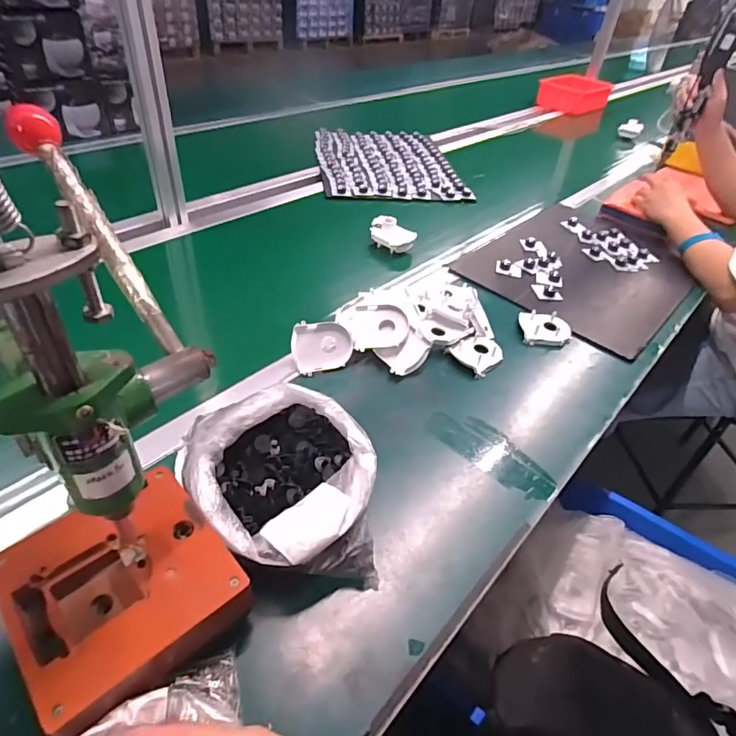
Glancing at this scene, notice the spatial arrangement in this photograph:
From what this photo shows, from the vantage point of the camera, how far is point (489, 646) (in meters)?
0.638

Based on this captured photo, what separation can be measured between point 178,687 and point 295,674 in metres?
0.095

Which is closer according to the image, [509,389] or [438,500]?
[438,500]

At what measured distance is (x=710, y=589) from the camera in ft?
2.226

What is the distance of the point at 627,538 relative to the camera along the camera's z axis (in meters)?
0.734

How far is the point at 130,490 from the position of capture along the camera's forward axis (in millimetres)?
338

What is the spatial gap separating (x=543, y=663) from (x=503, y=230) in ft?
2.567

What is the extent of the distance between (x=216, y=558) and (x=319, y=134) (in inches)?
48.98

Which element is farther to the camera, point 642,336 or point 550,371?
point 642,336

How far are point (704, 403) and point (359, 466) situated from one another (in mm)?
934

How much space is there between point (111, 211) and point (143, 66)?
0.615 metres

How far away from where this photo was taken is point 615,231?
104.3cm

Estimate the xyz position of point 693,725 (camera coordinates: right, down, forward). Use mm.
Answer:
(375, 412, 561)

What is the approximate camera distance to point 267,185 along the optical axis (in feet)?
3.700

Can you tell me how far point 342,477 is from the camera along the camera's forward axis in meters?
0.479

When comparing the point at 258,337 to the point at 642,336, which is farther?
the point at 258,337

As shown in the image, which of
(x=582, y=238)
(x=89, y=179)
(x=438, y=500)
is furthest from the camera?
(x=89, y=179)

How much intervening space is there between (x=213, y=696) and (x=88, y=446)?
226mm

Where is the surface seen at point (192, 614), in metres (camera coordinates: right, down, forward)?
(-0.130, 0.184, 0.363)

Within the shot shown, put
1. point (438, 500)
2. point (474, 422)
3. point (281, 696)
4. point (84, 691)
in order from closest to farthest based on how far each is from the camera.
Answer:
point (84, 691), point (281, 696), point (438, 500), point (474, 422)

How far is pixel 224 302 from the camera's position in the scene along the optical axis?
1060 mm

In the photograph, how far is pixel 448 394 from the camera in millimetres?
669

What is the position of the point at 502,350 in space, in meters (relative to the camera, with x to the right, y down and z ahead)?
(0.204, -0.027, 0.741)
